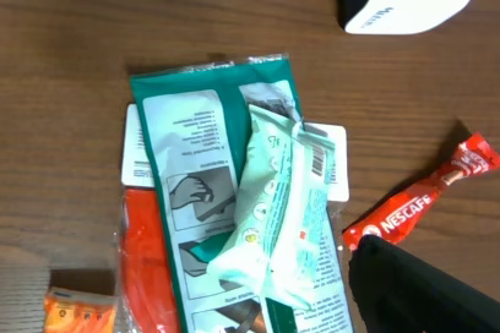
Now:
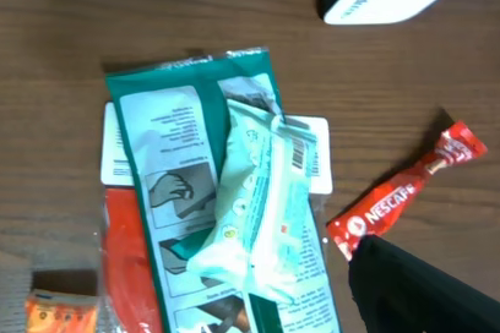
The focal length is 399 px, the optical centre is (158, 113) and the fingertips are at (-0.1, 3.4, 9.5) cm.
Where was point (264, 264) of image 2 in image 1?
[283, 269]
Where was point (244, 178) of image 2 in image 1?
[265, 183]
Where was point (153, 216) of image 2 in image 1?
[174, 218]
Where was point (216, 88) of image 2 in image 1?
[237, 93]
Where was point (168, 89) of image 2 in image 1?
[190, 93]
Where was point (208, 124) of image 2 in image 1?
[229, 128]
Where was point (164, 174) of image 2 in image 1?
[185, 177]
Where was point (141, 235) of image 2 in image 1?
[160, 237]
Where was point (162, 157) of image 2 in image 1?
[183, 159]
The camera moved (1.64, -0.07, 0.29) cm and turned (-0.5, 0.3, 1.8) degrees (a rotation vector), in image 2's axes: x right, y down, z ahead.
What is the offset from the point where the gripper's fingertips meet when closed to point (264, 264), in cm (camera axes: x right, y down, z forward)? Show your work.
Same point in image 1: (283, 269)
Lens distortion: small
Corrected for the turn = (283, 269) rotated by (0.5, -0.3, -1.8) degrees = (285, 261)
Shift in x = 285 - 264 = 21 px
Pixels from centre = 285 - 158 = 127 px
Depth = (focal length · move right - pixels from centre · move ahead) / shift = (399 · 1.64 - 127 · 0.29) / 21 = (654.36 - 36.83) / 21 = 617.53 / 21 = 29.4 cm
Right of the camera = (x - centre x) · depth / focal length = (264 - 158) · 29.4 / 399 = 7.8 cm
Down from the camera = (y - centre y) · depth / focal length = (264 - 113) · 29.4 / 399 = 11.1 cm
From the fingertips = (right, down, depth) - fingertips = (7.8, 11.1, 29.4) - (-0.1, 3.4, 9.5) = (7.9, 7.7, 19.9) cm
If I closed now, would that point be between the fingertips? no
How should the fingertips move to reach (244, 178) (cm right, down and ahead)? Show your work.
Same point in image 1: (265, 183)
Lens distortion: small
Corrected for the turn = (265, 183) rotated by (0.5, -0.3, -1.8) degrees = (265, 176)
Shift in x = 265 - 244 = 21 px
Pixels from centre = 265 - 158 = 107 px
Depth = (focal length · move right - pixels from centre · move ahead) / shift = (399 · 1.64 - 107 · 0.29) / 21 = (654.36 - 31.03) / 21 = 623.33 / 21 = 29.7 cm
Right of the camera = (x - centre x) · depth / focal length = (244 - 158) · 29.7 / 399 = 6.4 cm
Down from the camera = (y - centre y) · depth / focal length = (178 - 113) · 29.7 / 399 = 4.8 cm
From the fingertips = (right, down, depth) - fingertips = (6.4, 4.8, 29.7) - (-0.1, 3.4, 9.5) = (6.5, 1.4, 20.2) cm
If I closed now, would that point be between the fingertips? no
